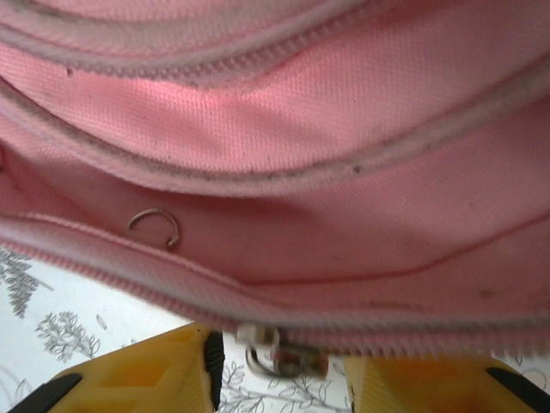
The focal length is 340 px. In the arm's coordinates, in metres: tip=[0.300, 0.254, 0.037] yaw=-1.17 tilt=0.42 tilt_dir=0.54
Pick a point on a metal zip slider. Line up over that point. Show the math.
Metal zip slider: pixel (262, 335)
Going straight down, the gripper lands at: (281, 334)
Gap right in the picture ≈ -0.004 m
Gap up in the picture ≈ 0.004 m
Picture right, in the arm's axes = (cos(yaw), sin(yaw)) = (cos(-1.17), sin(-1.17)) = (0.390, -0.921)
Picture up, in the arm's axes = (-sin(yaw), cos(yaw)) = (0.921, 0.390)
Move = gap right × picture right + gap up × picture up = -0.004 × (0.390, -0.921) + 0.004 × (0.921, 0.390) = (0.002, 0.005) m
Goal = tip + move = (0.300, 0.254) + (0.002, 0.005) = (0.302, 0.259) m
Length of the move = √(0.002² + 0.005²) = 0.005 m
Already lined up (within 0.02 m)? 0.005 < 0.02, so yes
